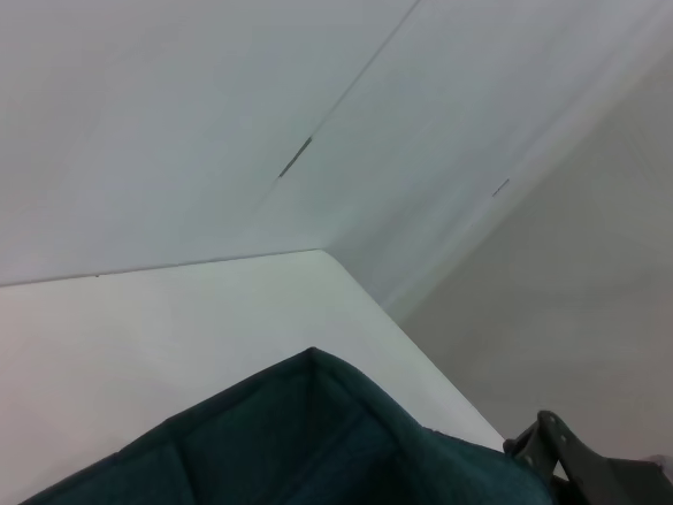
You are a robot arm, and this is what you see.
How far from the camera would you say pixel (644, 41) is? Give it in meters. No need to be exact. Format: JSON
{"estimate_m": 1.2}

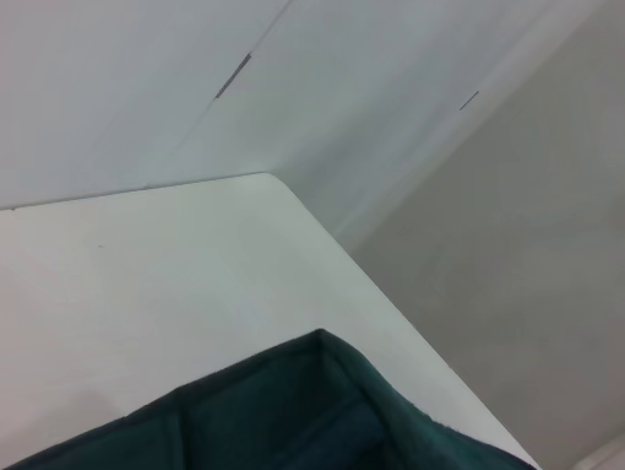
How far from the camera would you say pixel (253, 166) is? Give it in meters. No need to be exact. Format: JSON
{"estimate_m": 0.8}

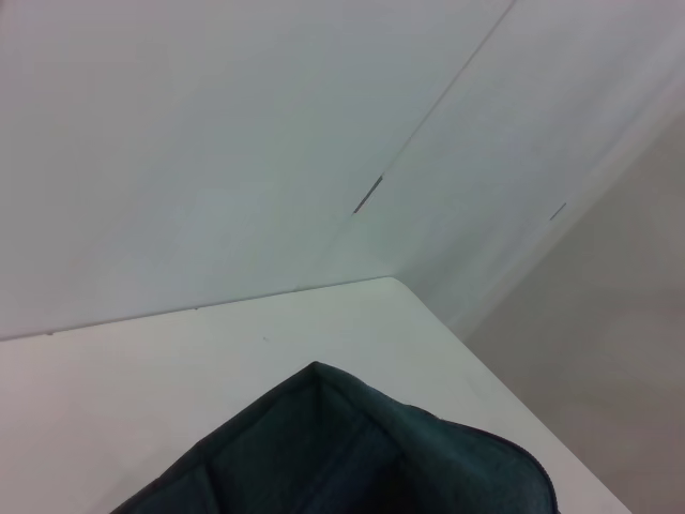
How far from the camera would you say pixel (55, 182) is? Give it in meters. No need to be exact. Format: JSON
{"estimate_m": 0.3}

